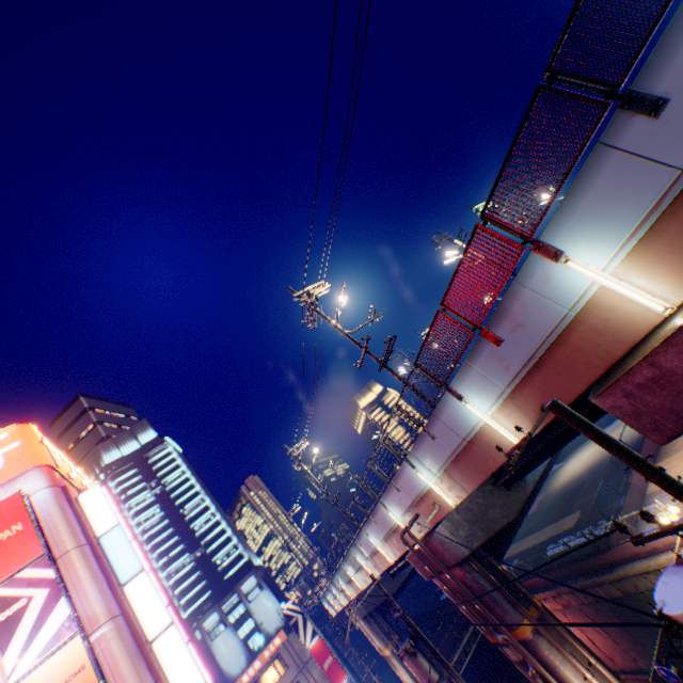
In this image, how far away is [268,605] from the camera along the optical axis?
6047 centimetres

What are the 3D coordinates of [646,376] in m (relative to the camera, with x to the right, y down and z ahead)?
(5.29, 0.60, 5.93)

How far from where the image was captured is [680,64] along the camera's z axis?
466 cm

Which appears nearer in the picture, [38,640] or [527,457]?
[527,457]

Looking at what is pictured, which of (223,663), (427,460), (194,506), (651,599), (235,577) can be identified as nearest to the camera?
(427,460)

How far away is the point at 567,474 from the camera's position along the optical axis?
38250 millimetres

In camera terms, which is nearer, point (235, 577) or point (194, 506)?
point (235, 577)

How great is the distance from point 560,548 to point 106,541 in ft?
108

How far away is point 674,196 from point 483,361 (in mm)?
4948

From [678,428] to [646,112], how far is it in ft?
17.0

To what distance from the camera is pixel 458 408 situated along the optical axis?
10648 millimetres

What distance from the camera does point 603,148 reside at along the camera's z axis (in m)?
5.59

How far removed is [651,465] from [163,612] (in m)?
24.5

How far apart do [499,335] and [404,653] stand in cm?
1503

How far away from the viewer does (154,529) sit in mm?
66000

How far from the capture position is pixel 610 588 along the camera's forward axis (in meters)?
20.4

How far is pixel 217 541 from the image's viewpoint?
66.0 metres

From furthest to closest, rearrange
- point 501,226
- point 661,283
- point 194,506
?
point 194,506 > point 501,226 > point 661,283

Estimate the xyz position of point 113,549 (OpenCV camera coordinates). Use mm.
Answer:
(-13928, 12688, 20875)

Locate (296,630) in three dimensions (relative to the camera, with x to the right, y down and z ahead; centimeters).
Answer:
(-501, 3191, 3775)

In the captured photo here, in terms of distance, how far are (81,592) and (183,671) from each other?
672 cm

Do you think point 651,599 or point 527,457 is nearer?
point 527,457

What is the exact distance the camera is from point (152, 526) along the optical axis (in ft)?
218
